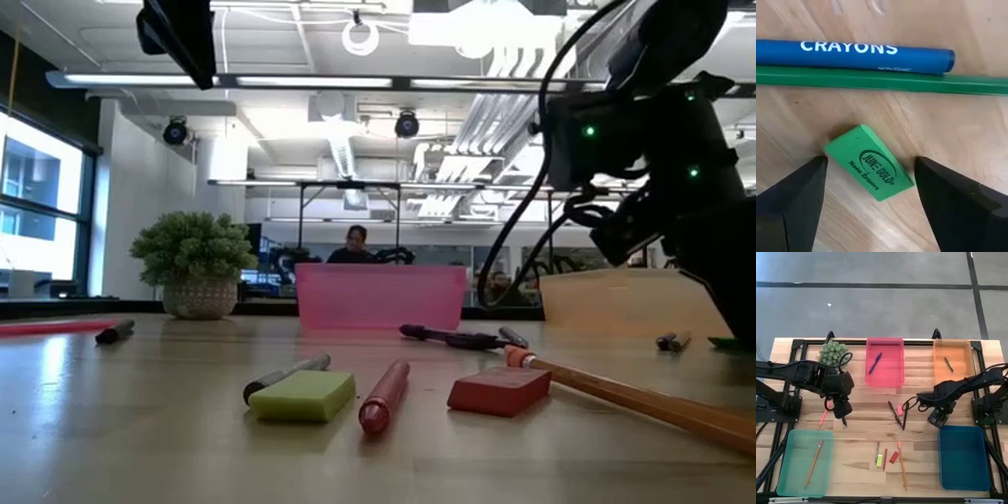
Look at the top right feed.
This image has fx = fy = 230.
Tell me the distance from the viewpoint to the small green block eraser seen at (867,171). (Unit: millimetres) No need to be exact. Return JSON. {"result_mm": 100}
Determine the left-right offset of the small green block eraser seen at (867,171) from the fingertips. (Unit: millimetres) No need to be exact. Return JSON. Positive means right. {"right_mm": -3}
